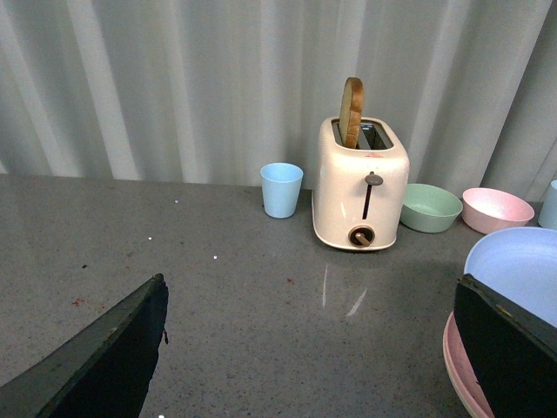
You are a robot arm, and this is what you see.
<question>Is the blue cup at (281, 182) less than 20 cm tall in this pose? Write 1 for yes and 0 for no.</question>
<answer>1</answer>
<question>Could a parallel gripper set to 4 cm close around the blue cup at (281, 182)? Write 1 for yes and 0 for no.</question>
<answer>0</answer>
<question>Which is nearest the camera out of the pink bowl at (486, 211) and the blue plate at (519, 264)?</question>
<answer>The blue plate.</answer>
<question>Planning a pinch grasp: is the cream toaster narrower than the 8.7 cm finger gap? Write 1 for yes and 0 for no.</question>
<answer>0</answer>
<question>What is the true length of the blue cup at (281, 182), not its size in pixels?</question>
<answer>10.8 cm.</answer>
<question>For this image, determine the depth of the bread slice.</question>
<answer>52.5 cm.</answer>
